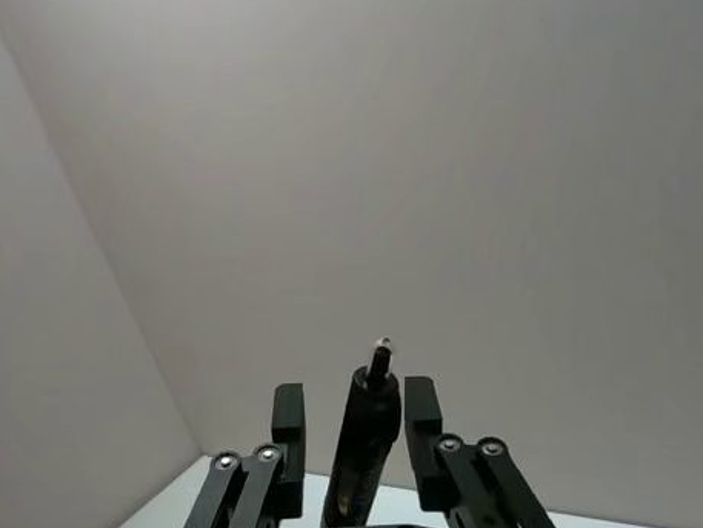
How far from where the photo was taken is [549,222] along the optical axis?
19.27 inches

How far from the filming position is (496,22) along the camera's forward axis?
0.441 m

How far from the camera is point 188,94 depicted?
664 mm

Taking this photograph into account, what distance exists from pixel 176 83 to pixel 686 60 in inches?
19.99

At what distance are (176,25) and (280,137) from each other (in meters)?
0.170

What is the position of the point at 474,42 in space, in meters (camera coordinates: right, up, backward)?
(0.095, 0.171, -0.457)

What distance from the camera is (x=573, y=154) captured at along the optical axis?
454 millimetres

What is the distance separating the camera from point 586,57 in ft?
1.367

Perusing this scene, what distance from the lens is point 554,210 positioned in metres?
0.482

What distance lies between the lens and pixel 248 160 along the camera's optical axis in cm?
65.7

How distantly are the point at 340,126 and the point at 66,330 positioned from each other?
0.532m

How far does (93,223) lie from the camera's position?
0.905 metres

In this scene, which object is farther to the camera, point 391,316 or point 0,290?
point 0,290

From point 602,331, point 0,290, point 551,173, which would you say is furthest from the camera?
point 0,290

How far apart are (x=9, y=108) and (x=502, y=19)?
0.677 m

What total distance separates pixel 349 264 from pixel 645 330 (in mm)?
285

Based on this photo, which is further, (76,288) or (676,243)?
(76,288)

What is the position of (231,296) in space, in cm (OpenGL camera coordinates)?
(-15.5, -4.1, -78.4)

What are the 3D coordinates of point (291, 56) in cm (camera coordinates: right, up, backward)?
(-5.7, 19.7, -56.1)

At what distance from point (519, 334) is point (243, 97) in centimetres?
36.0

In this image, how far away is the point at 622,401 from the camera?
52.4 centimetres

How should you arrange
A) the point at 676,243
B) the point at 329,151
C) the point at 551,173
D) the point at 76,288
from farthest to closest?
the point at 76,288 → the point at 329,151 → the point at 551,173 → the point at 676,243

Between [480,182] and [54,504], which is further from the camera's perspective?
[54,504]
